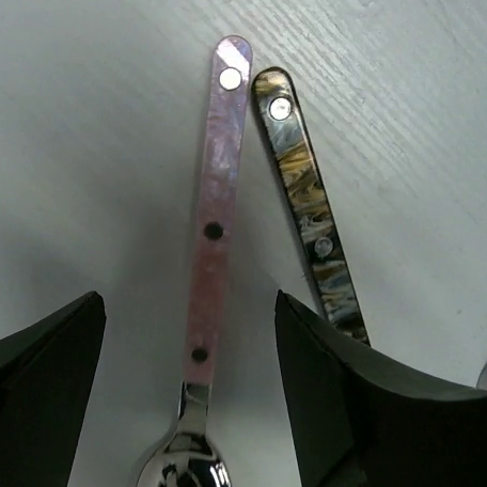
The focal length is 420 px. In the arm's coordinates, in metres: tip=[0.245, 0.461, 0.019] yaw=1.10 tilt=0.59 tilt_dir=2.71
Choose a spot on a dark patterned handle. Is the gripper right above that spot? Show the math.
Dark patterned handle: pixel (313, 218)
Where the gripper would land: (188, 302)
Offset right in the picture ~ 0.040 m
Offset up in the picture ~ 0.033 m
Picture right, in the arm's axes = (cos(yaw), sin(yaw)) = (cos(1.10), sin(1.10)) = (0.454, 0.891)
Picture up, in the arm's axes = (-sin(yaw), cos(yaw)) = (-0.891, 0.454)
Move = offset right * picture right + offset up * picture up = 0.040 * (0.454, 0.891) + 0.033 * (-0.891, 0.454) = (-0.011, 0.051) m
Goal = tip + move = (0.245, 0.461) + (-0.011, 0.051) = (0.234, 0.512) m
Length of the move = sqrt((-0.011)**2 + 0.051**2) = 0.052 m
Lined up (within 0.02 m)? 0.052 >= 0.02, so no
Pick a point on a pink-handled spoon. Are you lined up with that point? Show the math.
Pink-handled spoon: pixel (211, 207)
Where the gripper would land: (188, 302)
Offset right in the picture ~ 0.008 m
Offset up in the picture ~ 0.035 m
Picture right, in the arm's axes = (cos(yaw), sin(yaw)) = (cos(1.10), sin(1.10)) = (0.454, 0.891)
Picture up, in the arm's axes = (-sin(yaw), cos(yaw)) = (-0.891, 0.454)
Move = offset right * picture right + offset up * picture up = 0.008 * (0.454, 0.891) + 0.035 * (-0.891, 0.454) = (-0.028, 0.023) m
Goal = tip + move = (0.245, 0.461) + (-0.028, 0.023) = (0.217, 0.484) m
Length of the move = sqrt((-0.028)**2 + 0.023**2) = 0.036 m
Lined up (within 0.02 m)? 0.036 >= 0.02, so no
